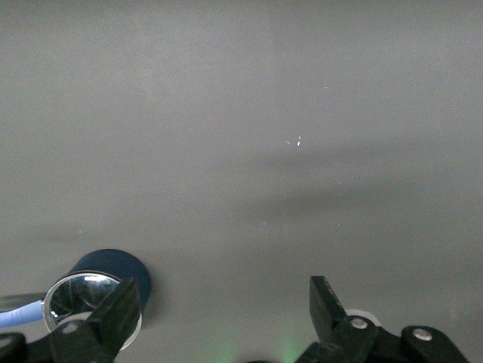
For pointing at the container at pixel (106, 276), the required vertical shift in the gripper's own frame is down.
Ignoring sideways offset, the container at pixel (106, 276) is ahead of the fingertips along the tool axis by 33.7 centimeters.
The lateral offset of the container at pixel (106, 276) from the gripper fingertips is 23.3 centimeters to the left.
